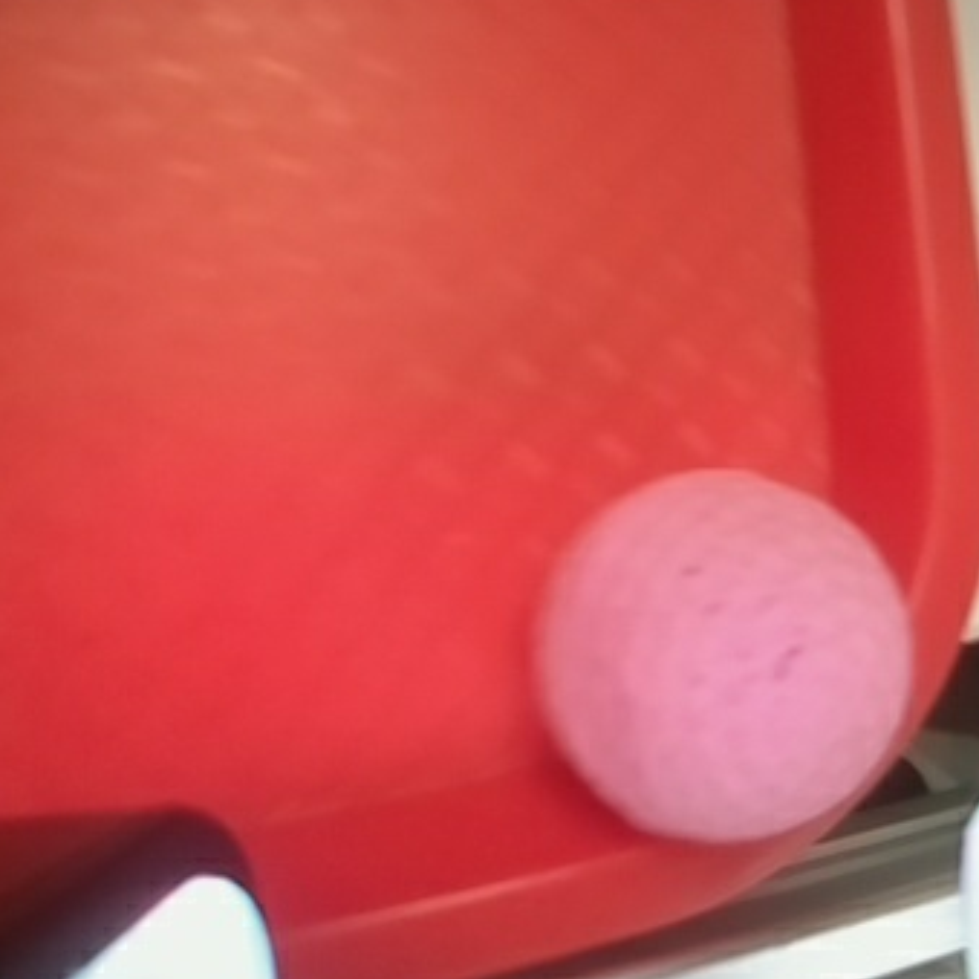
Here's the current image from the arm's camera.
For my lab report, what is the width of the small pink knitted ball in mm? Leave out the unit.
42
